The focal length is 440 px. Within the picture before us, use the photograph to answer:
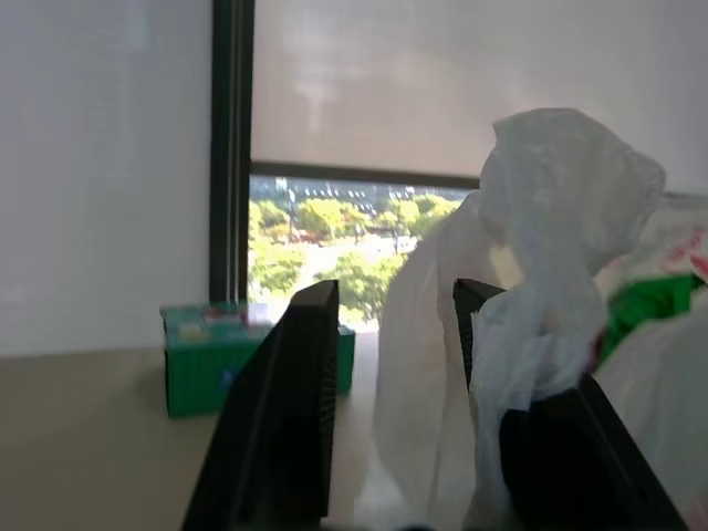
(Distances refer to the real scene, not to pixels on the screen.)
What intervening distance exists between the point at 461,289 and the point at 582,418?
0.040 m

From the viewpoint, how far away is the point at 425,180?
2.822 ft

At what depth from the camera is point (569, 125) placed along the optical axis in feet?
0.315

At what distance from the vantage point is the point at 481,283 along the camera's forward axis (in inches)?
3.83

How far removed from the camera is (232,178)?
706 millimetres

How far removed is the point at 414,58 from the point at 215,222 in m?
0.478

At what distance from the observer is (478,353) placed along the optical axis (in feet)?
0.230

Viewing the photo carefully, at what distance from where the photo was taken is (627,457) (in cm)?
6.1

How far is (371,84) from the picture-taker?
2.619ft

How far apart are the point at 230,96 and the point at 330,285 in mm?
666

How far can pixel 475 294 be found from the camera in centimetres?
8.7

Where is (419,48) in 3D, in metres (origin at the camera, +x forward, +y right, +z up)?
(0.811, 0.123, 0.414)

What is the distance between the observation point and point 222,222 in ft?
2.305

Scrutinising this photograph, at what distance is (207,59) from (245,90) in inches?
2.91

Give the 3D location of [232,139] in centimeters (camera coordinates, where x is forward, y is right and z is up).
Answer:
(70.3, -19.6, 20.8)

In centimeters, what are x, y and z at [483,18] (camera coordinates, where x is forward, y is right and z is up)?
(83.4, 25.1, 48.5)
